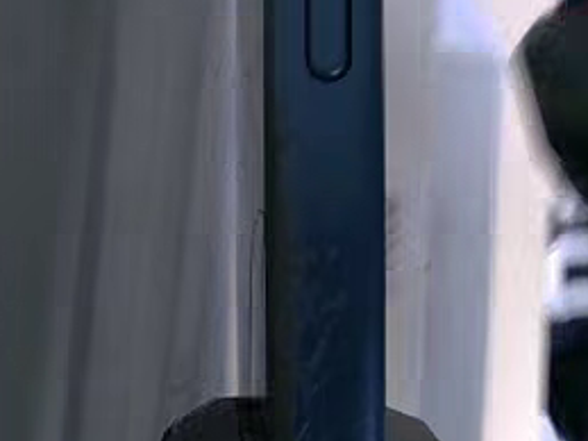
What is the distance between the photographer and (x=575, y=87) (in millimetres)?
136

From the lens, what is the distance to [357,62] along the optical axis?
0.235 ft

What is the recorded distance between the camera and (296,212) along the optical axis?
68 mm

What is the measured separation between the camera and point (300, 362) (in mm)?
65
